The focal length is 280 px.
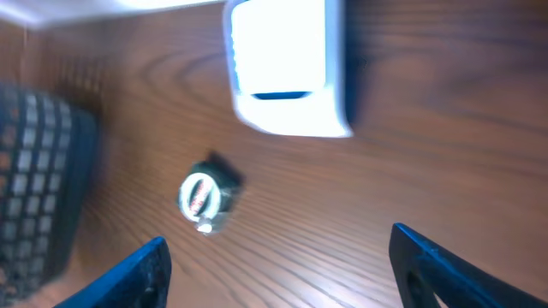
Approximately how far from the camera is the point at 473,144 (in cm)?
21.3

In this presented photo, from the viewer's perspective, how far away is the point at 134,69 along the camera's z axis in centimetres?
45.4

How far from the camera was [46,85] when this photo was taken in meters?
0.624

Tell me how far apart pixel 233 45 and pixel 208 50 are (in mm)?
151

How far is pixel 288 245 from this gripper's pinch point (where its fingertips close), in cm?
20.1

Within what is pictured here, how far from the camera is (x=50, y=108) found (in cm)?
41.9

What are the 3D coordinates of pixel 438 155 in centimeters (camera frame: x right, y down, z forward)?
(13.6, 0.2, 22.4)

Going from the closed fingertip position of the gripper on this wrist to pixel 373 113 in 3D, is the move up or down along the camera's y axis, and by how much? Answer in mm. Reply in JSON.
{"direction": "up", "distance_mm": 71}

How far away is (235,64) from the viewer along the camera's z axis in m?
0.238

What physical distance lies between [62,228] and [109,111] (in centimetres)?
21.7

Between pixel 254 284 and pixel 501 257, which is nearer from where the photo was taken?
pixel 501 257

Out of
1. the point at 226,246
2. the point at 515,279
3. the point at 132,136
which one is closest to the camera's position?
the point at 515,279

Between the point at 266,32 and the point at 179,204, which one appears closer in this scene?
the point at 266,32

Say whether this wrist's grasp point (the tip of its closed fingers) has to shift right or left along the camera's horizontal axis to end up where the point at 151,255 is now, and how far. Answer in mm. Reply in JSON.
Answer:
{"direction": "left", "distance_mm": 35}

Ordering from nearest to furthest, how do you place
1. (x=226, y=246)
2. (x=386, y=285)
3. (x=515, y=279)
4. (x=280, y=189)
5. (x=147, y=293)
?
(x=147, y=293)
(x=515, y=279)
(x=386, y=285)
(x=280, y=189)
(x=226, y=246)

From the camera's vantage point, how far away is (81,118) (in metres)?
0.464

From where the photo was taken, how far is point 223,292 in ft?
1.058

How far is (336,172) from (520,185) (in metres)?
0.135

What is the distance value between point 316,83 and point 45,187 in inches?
18.29

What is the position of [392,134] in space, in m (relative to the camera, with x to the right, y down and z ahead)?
(0.106, -0.016, 0.244)

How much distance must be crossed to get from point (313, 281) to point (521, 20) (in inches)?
10.75

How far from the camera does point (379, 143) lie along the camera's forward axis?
248 mm

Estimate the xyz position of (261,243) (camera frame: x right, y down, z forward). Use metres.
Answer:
(-0.011, 0.099, 0.302)

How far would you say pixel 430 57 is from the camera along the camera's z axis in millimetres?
233

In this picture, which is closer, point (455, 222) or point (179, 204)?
point (455, 222)

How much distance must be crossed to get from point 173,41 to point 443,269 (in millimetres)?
435

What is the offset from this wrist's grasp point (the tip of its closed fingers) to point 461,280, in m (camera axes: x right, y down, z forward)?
(0.042, -0.007, -0.034)
